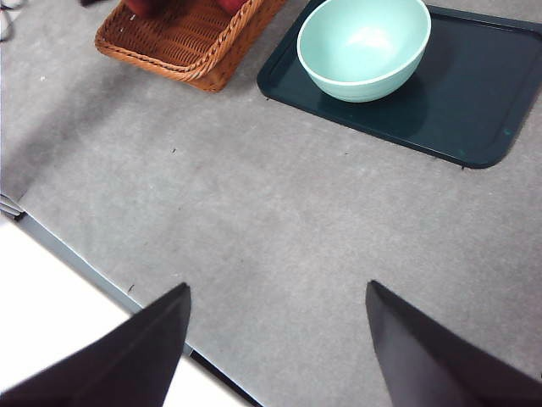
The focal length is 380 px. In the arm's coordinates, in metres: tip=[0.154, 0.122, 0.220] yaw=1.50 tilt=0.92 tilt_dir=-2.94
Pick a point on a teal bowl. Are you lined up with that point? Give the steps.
Teal bowl: at (360, 47)
Where the gripper would land if lowered straight down: (365, 362)
Offset right in the picture ≈ 0.029 m
Offset up in the picture ≈ 0.308 m
Picture right, in the arm's axes = (cos(yaw), sin(yaw)) = (cos(1.50), sin(1.50)) = (0.071, 0.997)
Picture up, in the arm's axes = (-sin(yaw), cos(yaw)) = (-0.997, 0.071)
Move = offset right × picture right + offset up × picture up = 0.029 × (0.071, 0.997) + 0.308 × (-0.997, 0.071) = (-0.305, 0.051) m
Goal = tip + move = (0.154, 0.122) + (-0.305, 0.051) = (-0.151, 0.173) m
Distance to move = √((-0.305)² + 0.051²) = 0.309 m
Lined up (within 0.02 m)? 0.309 ≥ 0.02, so no
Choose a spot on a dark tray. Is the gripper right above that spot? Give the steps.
Dark tray: at (460, 110)
Where the gripper would land if lowered straight down: (365, 362)
Offset right in the picture ≈ 0.108 m
Offset up in the picture ≈ 0.210 m
Picture right, in the arm's axes = (cos(yaw), sin(yaw)) = (cos(1.50), sin(1.50)) = (0.071, 0.997)
Picture up, in the arm's axes = (-sin(yaw), cos(yaw)) = (-0.997, 0.071)
Move = offset right × picture right + offset up × picture up = 0.108 × (0.071, 0.997) + 0.210 × (-0.997, 0.071) = (-0.202, 0.123) m
Goal = tip + move = (0.154, 0.122) + (-0.202, 0.123) = (-0.048, 0.245) m
Distance to move = √((-0.202)² + 0.123²) = 0.237 m
Lined up (within 0.02 m)? 0.237 ≥ 0.02, so no
